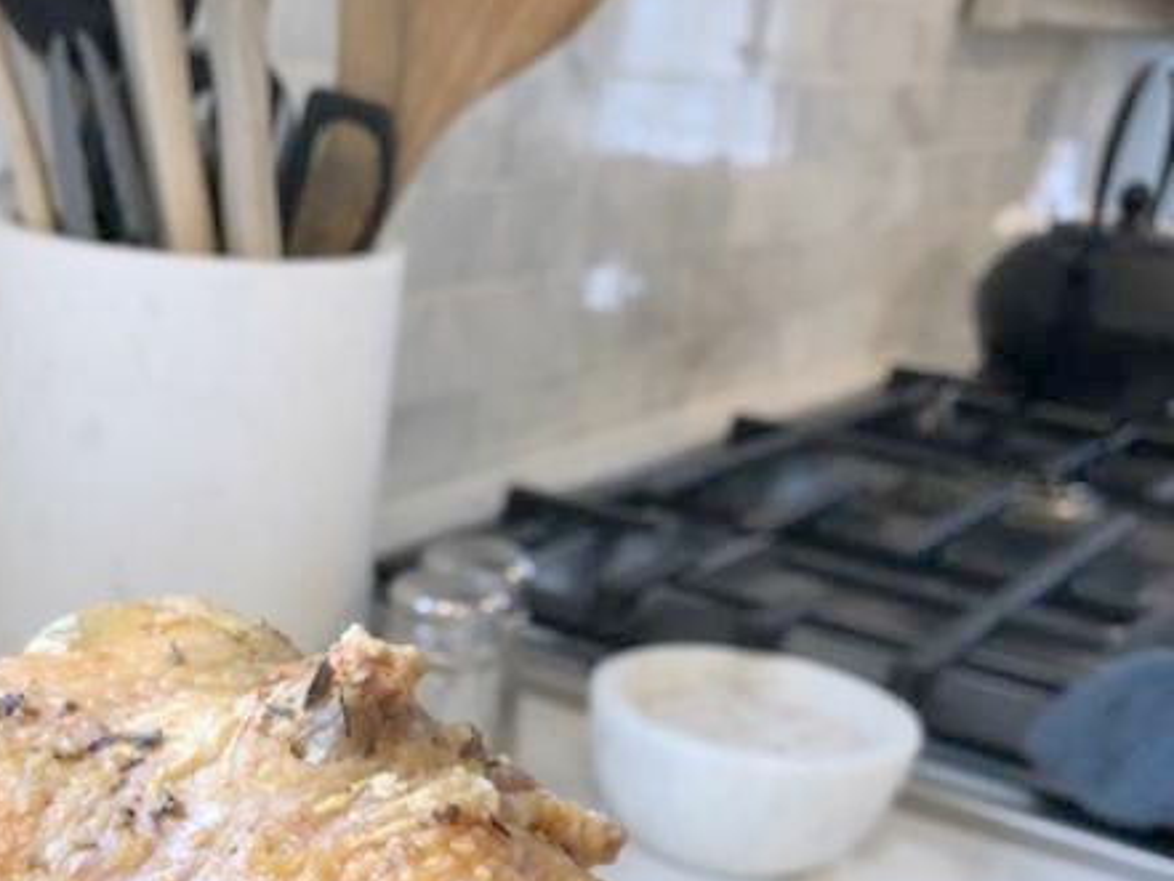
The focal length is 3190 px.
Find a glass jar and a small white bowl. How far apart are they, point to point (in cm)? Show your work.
Glass jar: at (456, 637), depth ≈ 94.9 cm
Small white bowl: at (746, 757), depth ≈ 89.8 cm
Gap in the image plane ≈ 8.8 cm
Depth gap = 94.9 − 89.8 = 5.1 cm
Total distance = √(gap in the image plane² + depth gap²) = √(8.8² + 5.1²) = 10.2 cm
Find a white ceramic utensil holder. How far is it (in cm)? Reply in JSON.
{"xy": [177, 432], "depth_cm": 88.8}
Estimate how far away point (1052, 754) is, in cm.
95.3
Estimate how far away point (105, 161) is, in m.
0.887
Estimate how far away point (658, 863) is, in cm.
92.9
